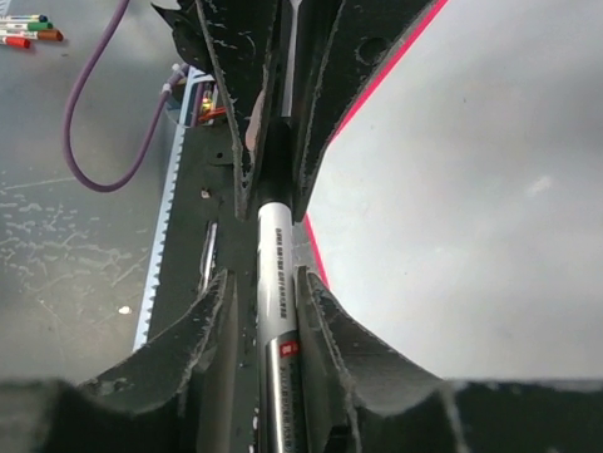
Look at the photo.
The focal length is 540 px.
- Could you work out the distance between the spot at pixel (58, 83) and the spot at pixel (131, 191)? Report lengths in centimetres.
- 22.0 centimeters
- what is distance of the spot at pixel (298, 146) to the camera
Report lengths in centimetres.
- 16.3 centimeters
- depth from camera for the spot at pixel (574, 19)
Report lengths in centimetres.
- 26.0 centimeters
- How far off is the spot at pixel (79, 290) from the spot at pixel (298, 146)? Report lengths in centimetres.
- 43.3 centimeters
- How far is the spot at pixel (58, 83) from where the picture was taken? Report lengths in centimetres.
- 66.1 centimeters
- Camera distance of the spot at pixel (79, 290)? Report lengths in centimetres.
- 52.6 centimeters
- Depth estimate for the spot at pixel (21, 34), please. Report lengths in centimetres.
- 70.9 centimeters
